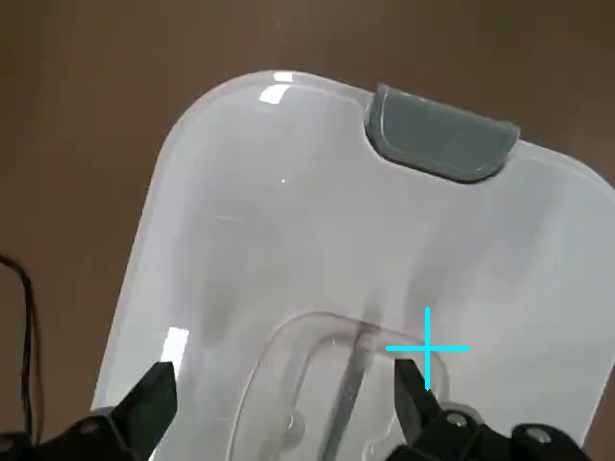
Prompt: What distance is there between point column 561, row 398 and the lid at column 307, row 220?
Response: 15.1 cm

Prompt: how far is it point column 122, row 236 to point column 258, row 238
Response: 20.0 cm

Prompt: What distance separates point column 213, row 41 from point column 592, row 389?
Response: 33.9 cm

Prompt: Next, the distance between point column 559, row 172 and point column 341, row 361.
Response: 13.2 cm

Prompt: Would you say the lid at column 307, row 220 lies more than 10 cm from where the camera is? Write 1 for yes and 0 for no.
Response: 1

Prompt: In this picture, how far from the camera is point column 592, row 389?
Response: 17.9 cm

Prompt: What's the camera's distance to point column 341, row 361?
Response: 17.9 cm

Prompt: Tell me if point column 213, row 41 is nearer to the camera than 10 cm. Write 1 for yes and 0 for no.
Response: 0

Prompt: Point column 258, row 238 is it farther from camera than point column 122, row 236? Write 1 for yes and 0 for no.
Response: 0

